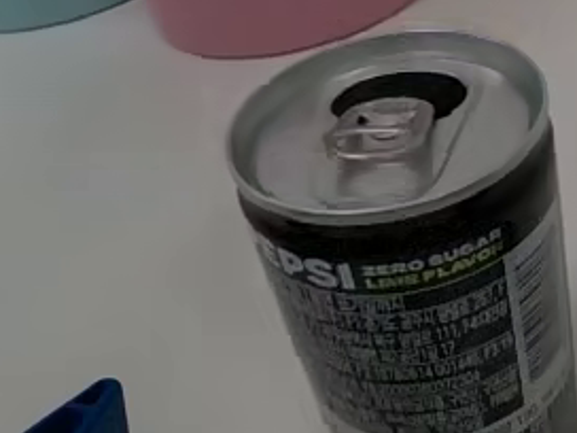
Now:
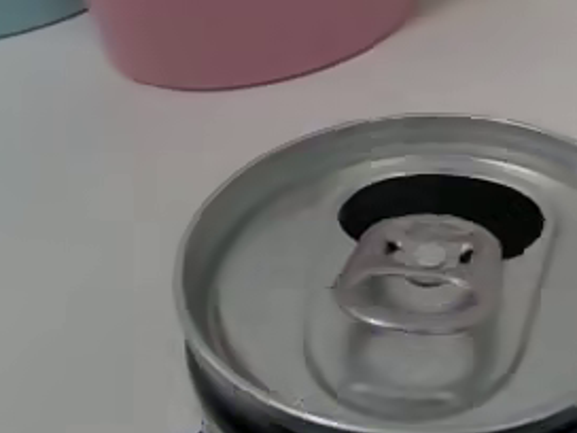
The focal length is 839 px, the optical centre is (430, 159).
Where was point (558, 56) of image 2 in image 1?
[556, 16]
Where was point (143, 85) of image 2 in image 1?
[190, 57]
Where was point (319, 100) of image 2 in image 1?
hidden
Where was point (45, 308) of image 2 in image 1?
[123, 234]
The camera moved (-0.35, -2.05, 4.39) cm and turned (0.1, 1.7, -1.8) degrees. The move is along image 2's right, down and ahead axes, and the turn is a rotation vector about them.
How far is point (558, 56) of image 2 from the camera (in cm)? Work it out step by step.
In image 1: (556, 16)
Lens distortion: small
Without the rotation = (556, 16) rotated by (-0.1, -1.7, 1.8) degrees = (535, 22)
Shift in y = 22 - 56 = -34 px
Pixels from centre = 22 - 159 = -137 px
Depth = (focal length × move down - pixels from centre × move ahead) / shift = (839 × (-2.05) - (-137) × 4.39) / (-34) = (-1719.95 - (-601.43)) / (-34) = -1118.52 / (-34) = 32.9 cm
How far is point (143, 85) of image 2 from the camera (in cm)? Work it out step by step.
In image 1: (190, 57)
Lens distortion: small
Without the rotation = (190, 57) rotated by (-0.1, -1.7, 1.8) degrees = (166, 50)
Shift in y = 50 - 85 = -35 px
Pixels from centre = 50 - 159 = -109 px
Depth = (focal length × move down - pixels from centre × move ahead) / shift = (839 × (-2.05) - (-109) × 4.39) / (-35) = (-1719.95 - (-478.51)) / (-35) = -1241.44 / (-35) = 35.5 cm
